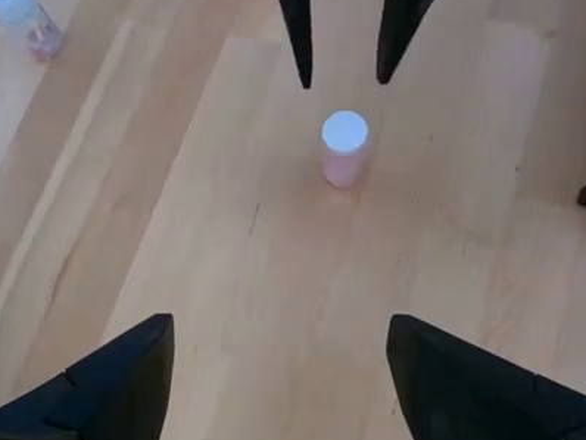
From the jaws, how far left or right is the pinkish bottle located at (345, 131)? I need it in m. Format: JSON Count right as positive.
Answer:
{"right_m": 0.054}
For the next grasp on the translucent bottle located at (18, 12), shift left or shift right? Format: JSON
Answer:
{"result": "left"}
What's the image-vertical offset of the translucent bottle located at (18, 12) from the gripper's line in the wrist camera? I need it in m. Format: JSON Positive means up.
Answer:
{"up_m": 0.111}
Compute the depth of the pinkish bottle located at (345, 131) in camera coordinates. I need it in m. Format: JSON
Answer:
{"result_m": 0.283}
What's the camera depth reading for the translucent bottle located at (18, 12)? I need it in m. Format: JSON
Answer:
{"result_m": 0.363}
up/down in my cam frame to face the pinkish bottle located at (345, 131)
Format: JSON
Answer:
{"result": "up"}
